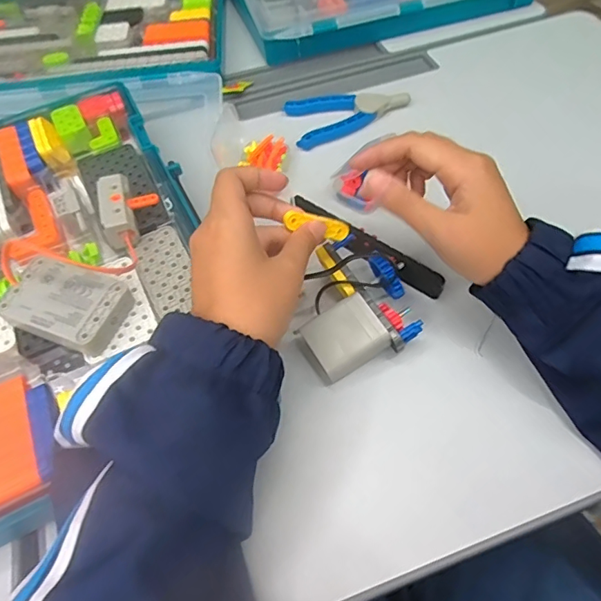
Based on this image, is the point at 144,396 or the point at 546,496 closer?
the point at 144,396

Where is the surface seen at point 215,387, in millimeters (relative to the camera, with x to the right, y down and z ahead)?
(-42, 44, 245)

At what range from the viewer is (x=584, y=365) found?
0.294 metres

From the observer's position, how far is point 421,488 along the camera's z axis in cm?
32.2

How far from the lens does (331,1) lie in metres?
0.582

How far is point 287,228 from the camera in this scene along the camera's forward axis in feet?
1.094

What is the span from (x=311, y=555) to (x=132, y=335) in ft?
0.591

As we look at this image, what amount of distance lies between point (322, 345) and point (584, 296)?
0.162m

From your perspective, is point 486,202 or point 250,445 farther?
point 486,202

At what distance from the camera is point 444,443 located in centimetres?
33.5

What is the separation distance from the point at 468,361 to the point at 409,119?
0.953ft

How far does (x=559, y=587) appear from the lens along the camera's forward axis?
1.307ft

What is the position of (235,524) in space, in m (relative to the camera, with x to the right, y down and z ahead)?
(-0.035, 0.121, 0.265)

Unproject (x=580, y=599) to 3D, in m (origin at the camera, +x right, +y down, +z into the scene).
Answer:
(0.222, 0.237, 0.390)

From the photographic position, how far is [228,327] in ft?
0.856

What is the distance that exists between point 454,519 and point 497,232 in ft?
0.594

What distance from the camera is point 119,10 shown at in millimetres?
610

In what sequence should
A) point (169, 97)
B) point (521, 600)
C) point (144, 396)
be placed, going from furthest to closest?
point (169, 97)
point (521, 600)
point (144, 396)

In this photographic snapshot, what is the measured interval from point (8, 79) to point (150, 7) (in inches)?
7.62

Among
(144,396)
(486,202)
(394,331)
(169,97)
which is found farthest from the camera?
(169,97)

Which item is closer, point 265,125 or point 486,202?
point 486,202

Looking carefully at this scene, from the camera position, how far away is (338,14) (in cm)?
57.0

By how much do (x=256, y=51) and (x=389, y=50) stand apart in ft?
0.541
